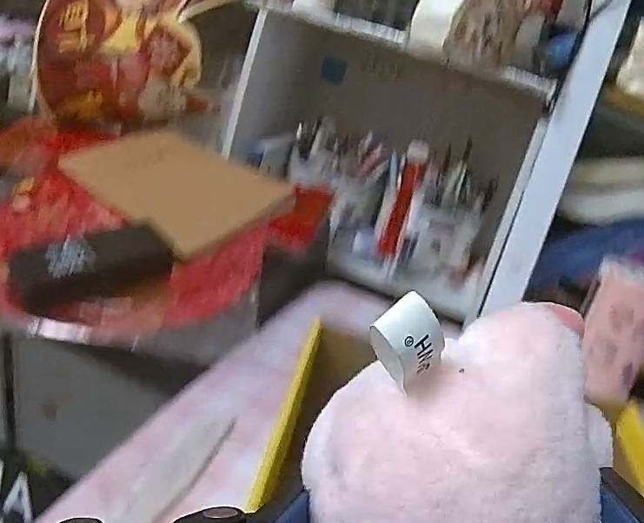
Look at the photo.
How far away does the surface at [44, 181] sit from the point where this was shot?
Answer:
Approx. 75.2 cm
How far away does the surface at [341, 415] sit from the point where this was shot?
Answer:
Approx. 12.4 cm
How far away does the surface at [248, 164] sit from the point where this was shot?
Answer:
Approx. 93.0 cm
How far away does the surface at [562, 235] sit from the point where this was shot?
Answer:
Approx. 79.7 cm
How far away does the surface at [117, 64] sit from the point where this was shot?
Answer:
Approx. 82.1 cm
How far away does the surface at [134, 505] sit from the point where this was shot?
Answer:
Approx. 40.0 cm
